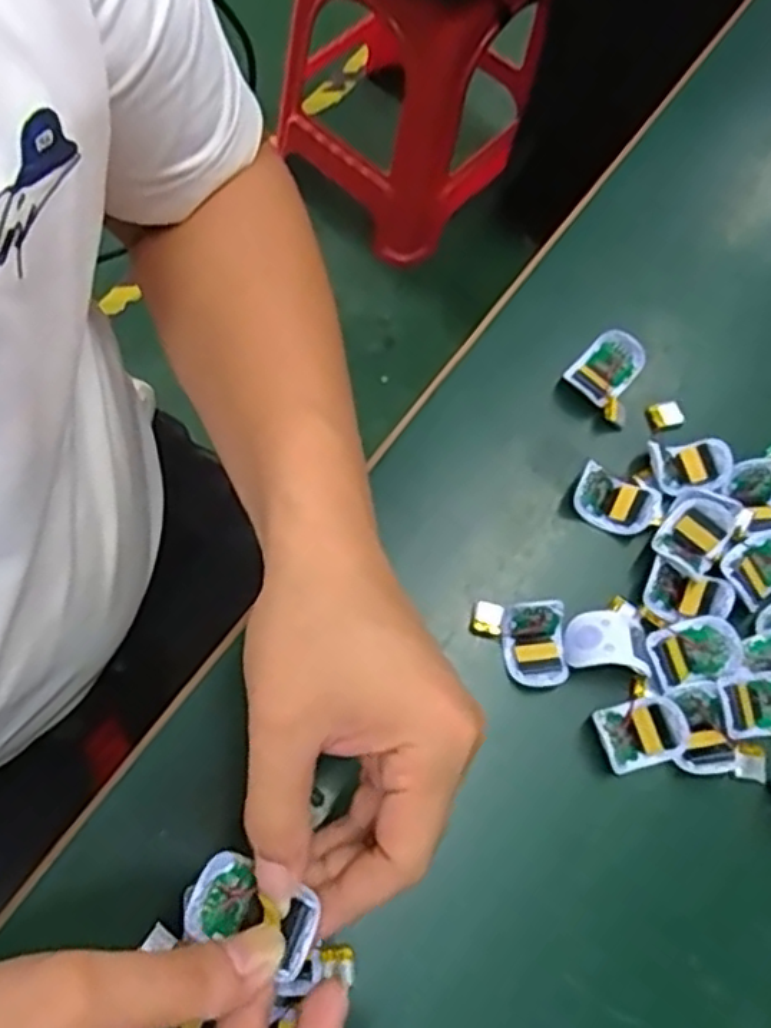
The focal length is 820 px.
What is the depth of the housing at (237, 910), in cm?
27.8
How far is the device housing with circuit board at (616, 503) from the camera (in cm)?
45.1
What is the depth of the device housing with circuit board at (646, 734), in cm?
40.4
